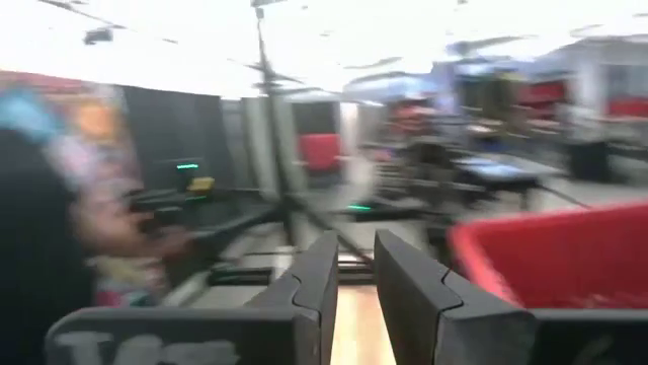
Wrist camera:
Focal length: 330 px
point (293, 114) distance to camera: 468 centimetres.
nearest to cam (point (441, 170)|point (396, 81)): Point (441, 170).
measured depth of point (424, 95): 454 centimetres.
